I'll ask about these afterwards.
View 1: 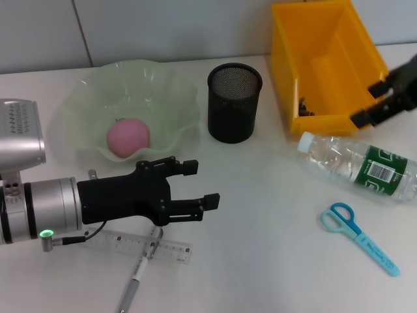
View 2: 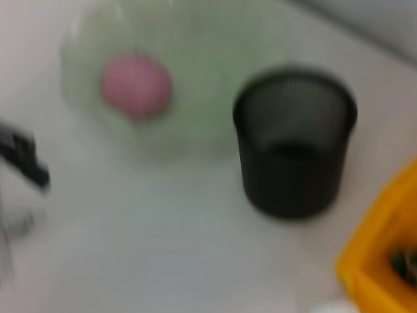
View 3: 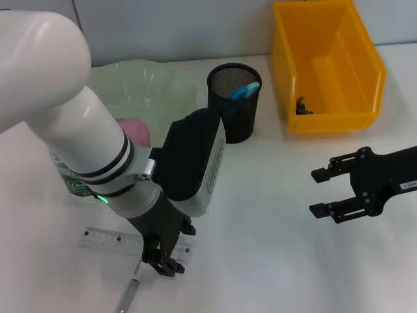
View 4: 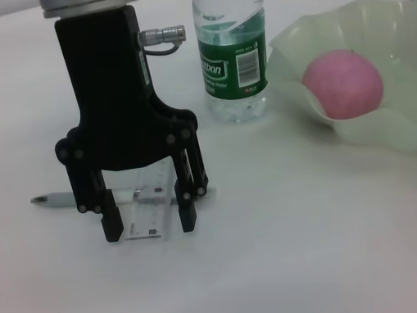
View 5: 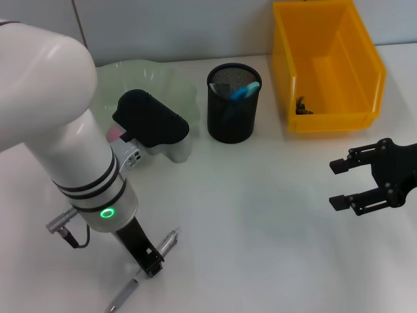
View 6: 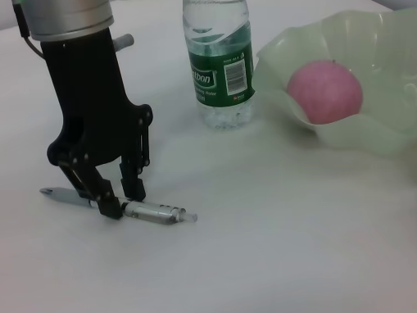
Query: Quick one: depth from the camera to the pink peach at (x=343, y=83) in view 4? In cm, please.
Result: 39.9 centimetres.
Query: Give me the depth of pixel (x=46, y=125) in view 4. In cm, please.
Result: 50.2 centimetres.
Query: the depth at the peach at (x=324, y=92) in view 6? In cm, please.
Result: 42.5 centimetres.
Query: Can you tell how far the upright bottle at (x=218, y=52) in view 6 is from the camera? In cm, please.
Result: 43.4 centimetres.
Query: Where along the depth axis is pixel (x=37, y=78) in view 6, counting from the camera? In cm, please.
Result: 63.6 centimetres.
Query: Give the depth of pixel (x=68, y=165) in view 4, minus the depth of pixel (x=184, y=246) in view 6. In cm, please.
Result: -6.7 centimetres.
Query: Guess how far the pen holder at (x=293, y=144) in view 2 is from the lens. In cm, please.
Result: 41.8 centimetres.
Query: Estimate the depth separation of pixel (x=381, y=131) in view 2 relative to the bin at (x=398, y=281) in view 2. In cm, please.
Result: 8.7 centimetres.
